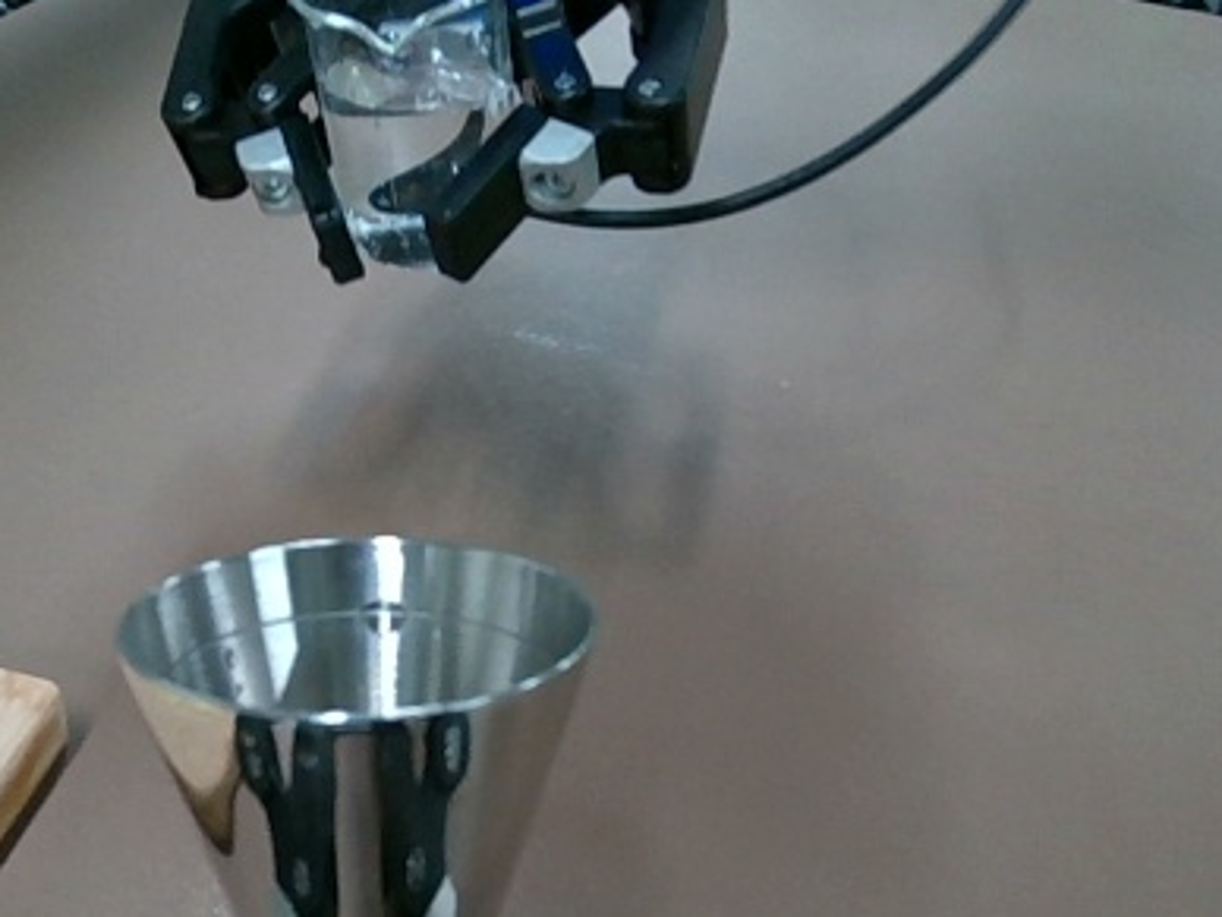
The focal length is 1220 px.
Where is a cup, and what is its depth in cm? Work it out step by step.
Position in the image: (407, 17)
Edges: (321, 107), (513, 97)
Apparent size = √((513 - 321)² + (107 - 97)²) = 192 px
Physical size ≈ 4.4 cm
Depth = focal length · physical size / apparent size = 1220 · 4.4 / 192 = 28.0 cm
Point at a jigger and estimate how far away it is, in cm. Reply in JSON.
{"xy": [373, 874], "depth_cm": 11.4}
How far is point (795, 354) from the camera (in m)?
0.49
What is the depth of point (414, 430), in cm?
41.5
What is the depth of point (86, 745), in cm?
29.5
